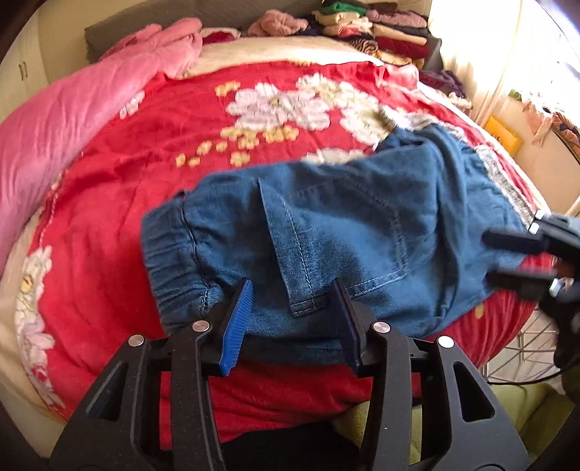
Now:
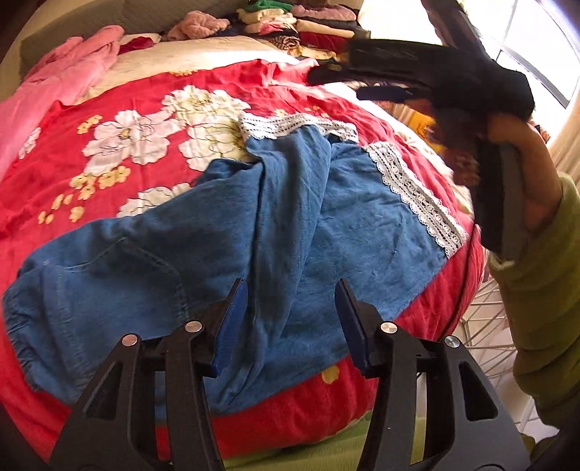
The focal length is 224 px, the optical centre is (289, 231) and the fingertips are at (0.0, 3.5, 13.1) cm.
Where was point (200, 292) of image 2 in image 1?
[413, 227]
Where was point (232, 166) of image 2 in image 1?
[404, 143]
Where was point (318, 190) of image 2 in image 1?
[462, 172]
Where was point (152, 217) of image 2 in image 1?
[370, 163]
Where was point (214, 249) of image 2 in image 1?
[419, 195]
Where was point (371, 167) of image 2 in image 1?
[481, 164]
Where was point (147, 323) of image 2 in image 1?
[371, 249]
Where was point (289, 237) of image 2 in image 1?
[459, 200]
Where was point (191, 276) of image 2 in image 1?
[405, 214]
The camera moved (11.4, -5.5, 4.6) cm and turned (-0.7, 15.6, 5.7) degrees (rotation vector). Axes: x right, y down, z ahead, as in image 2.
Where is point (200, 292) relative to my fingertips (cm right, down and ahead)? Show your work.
Same point in image 1: (413, 227)
Lens distortion: too large to triangulate
Depth ≈ 14.0 cm
Right of the camera ≈ -6.1 cm
Down from the camera ≈ 4.2 cm
Offset = (right, down, depth) - fingertips = (-6.1, 4.2, 14.0) - (0.0, 3.5, 13.1) = (-6.1, 0.7, 0.9) cm
If I closed now, would that point be between the fingertips? no
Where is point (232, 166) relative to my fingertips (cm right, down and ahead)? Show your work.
Same point in image 1: (404, 143)
Lens distortion: too large to triangulate
Depth ≈ 20.6 cm
Right of the camera ≈ -5.5 cm
Down from the camera ≈ -6.2 cm
Offset = (right, down, depth) - fingertips = (-5.5, -6.2, 20.6) - (0.0, 3.5, 13.1) = (-5.5, -9.7, 7.5) cm
If I closed now, would that point be between the fingertips? no
